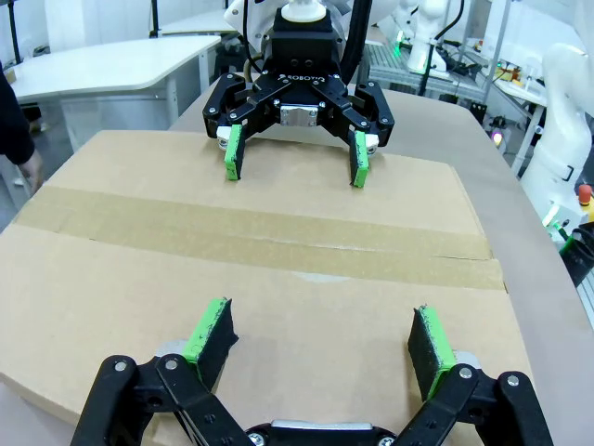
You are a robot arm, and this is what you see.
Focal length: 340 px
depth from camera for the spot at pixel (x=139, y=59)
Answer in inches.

That's 35.0 in.

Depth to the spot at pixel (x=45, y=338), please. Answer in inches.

Maybe 4.9 in.

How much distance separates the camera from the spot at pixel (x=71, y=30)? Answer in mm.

Estimated at 1154 mm.

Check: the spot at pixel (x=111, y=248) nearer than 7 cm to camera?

No.

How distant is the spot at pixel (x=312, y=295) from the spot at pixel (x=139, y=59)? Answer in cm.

Roughly 104.8 cm in a straight line.

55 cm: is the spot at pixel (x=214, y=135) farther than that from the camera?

No.

